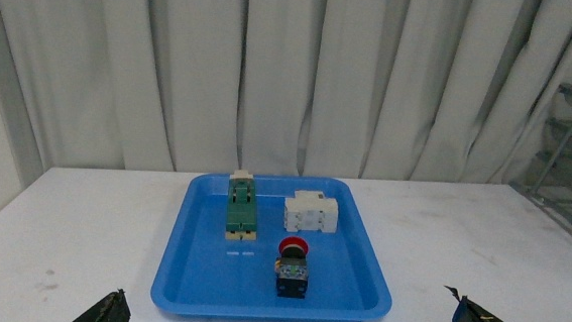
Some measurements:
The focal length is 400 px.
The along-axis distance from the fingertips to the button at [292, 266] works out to 30 centimeters.
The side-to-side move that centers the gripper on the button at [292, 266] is 4 centimeters to the right.
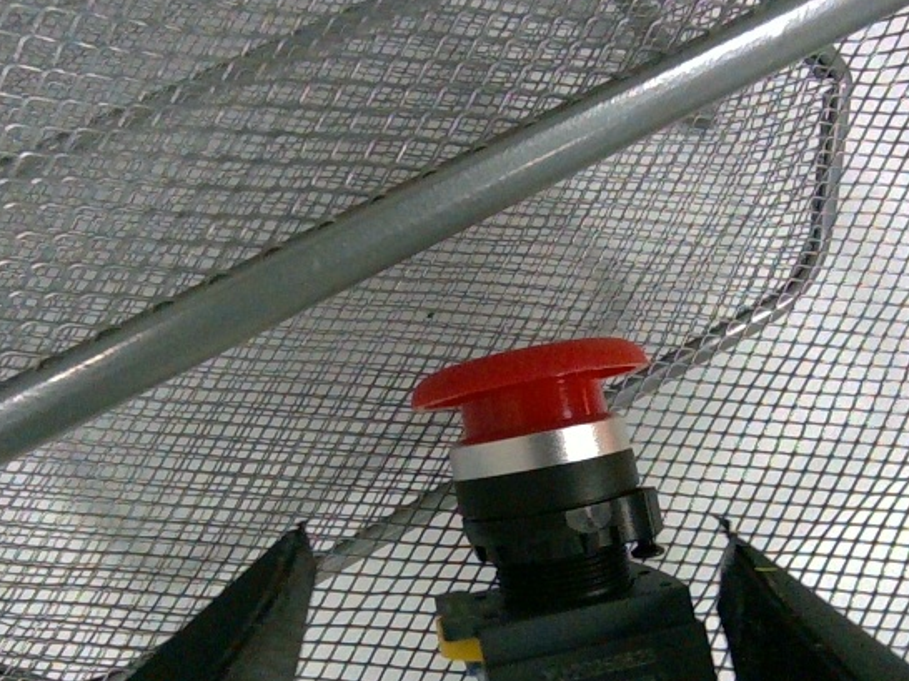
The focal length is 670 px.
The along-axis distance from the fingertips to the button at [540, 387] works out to 1 centimeter.
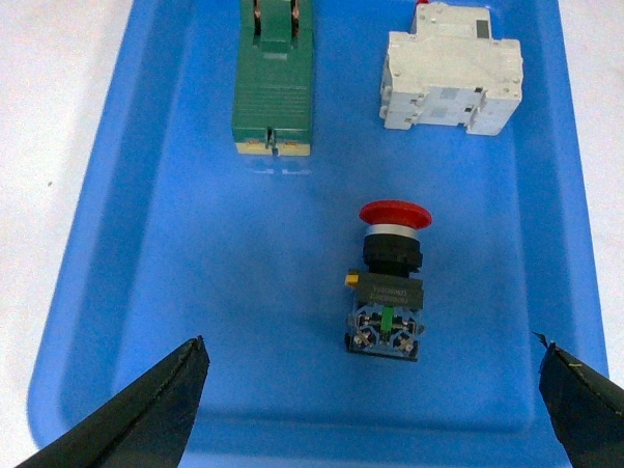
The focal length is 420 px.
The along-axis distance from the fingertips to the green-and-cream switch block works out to 17 centimeters.
